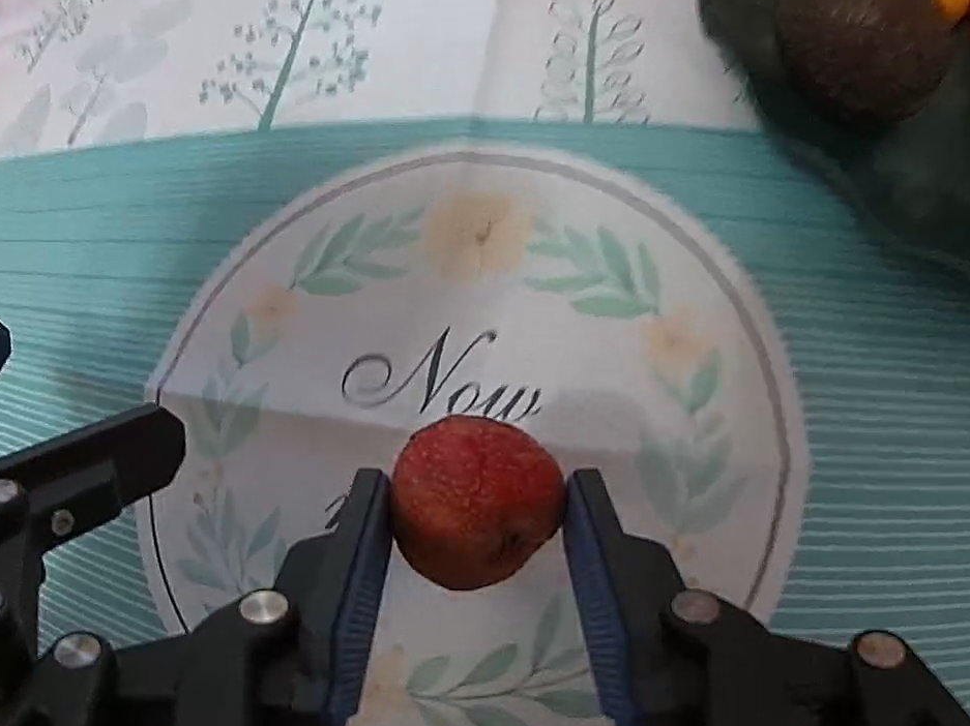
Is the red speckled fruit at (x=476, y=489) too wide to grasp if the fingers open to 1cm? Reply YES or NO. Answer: YES
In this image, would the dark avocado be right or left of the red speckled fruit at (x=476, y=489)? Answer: right
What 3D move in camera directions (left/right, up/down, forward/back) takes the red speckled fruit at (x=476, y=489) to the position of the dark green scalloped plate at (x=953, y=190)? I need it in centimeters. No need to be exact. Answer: right: 16cm / up: 7cm / forward: 6cm
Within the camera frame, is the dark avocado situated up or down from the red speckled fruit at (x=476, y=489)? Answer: up
